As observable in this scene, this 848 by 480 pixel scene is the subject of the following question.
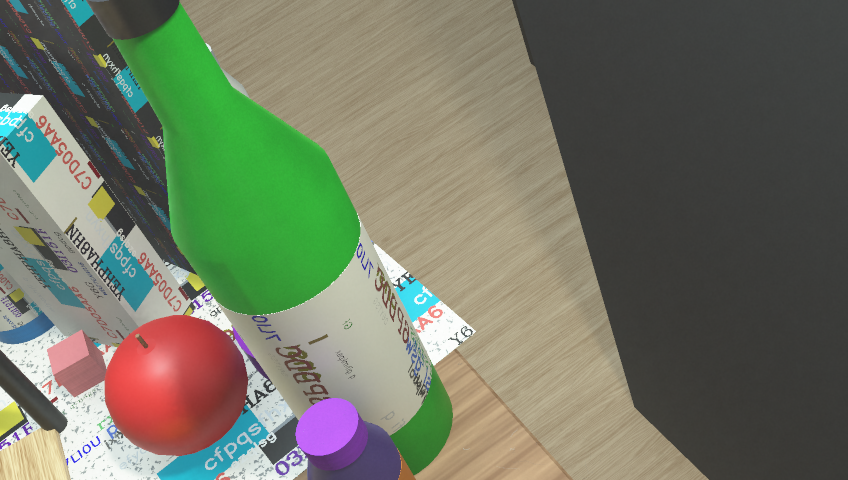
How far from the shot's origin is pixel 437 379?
56.8cm

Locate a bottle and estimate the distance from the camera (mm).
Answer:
(278, 239), 437 mm

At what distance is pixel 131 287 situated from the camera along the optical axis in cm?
65.1

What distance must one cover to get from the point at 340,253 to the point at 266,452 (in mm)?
191

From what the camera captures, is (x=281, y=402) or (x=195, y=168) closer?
(x=195, y=168)

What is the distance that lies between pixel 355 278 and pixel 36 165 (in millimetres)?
214

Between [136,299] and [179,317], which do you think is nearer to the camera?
[179,317]

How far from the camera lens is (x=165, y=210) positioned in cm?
66.5

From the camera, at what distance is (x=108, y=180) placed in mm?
688

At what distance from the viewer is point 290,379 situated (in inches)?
19.76

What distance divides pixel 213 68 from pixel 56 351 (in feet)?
1.10

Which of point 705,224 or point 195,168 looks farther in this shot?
point 705,224

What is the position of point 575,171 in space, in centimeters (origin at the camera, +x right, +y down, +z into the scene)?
(17.6, -8.0, 124.1)

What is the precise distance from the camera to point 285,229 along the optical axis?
17.22 inches

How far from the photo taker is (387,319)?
50.4 centimetres

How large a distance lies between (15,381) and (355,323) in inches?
10.18

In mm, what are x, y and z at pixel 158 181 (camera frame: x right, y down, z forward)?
(-158, -35, 633)

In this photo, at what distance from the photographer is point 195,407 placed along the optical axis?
576mm
